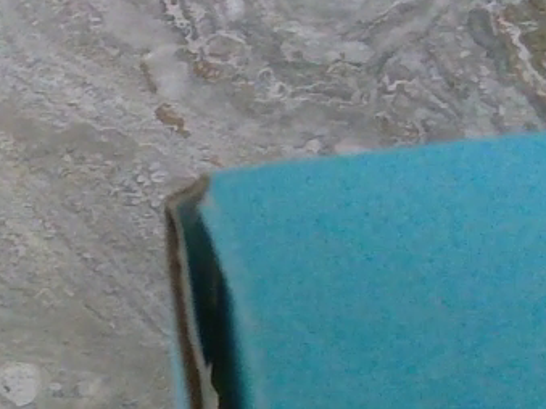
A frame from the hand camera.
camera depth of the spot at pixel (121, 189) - 17 centimetres
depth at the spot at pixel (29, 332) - 15 centimetres
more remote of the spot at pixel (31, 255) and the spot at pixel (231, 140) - The spot at pixel (231, 140)
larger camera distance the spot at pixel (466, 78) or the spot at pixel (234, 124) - The spot at pixel (466, 78)
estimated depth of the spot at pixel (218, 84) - 19 centimetres
